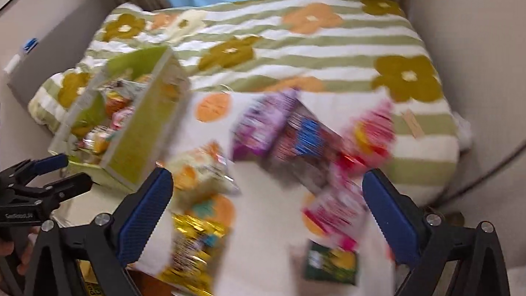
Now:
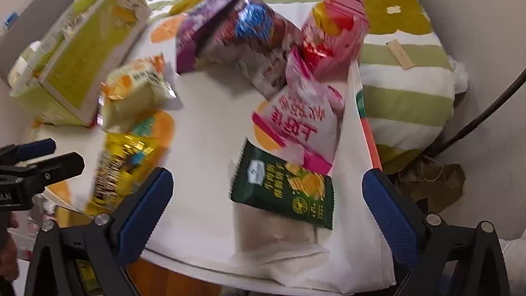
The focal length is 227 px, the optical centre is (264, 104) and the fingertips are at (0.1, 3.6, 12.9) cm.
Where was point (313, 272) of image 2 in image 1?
out of view
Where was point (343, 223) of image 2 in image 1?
[365, 283]
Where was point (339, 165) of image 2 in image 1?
[365, 248]
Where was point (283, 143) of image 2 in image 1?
[327, 231]
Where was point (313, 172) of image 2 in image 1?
[347, 251]
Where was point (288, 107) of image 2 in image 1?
[331, 207]
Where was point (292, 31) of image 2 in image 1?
[333, 140]
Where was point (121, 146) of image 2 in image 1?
[191, 228]
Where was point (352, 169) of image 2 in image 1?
[374, 252]
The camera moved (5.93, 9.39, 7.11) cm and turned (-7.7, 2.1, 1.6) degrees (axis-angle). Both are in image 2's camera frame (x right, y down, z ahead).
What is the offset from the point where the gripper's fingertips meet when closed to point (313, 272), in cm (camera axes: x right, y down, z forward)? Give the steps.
Match in image 1: out of view, so can't triangulate
Depth by eye ≈ 13.3 cm
Right of the camera ≈ 3.7 cm
Down from the camera ≈ 12.7 cm
From the fingertips = (right, down, depth) - fingertips = (3.7, 12.7, 13.3) - (0.1, 3.6, 12.9) = (3.6, 9.1, 0.4) cm
Is that point where the fingertips would close? no
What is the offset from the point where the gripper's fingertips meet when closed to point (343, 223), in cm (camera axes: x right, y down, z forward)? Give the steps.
Match in image 1: (365, 283)
Lens distortion: too large to triangulate
Depth by eye ≈ 15.5 cm
Right of the camera ≈ 6.3 cm
Down from the camera ≈ 9.5 cm
From the fingertips = (right, down, depth) - fingertips = (6.3, 9.5, 15.5) - (0.1, 3.6, 12.9) = (6.2, 5.9, 2.6) cm
Is that point where the fingertips would close? no
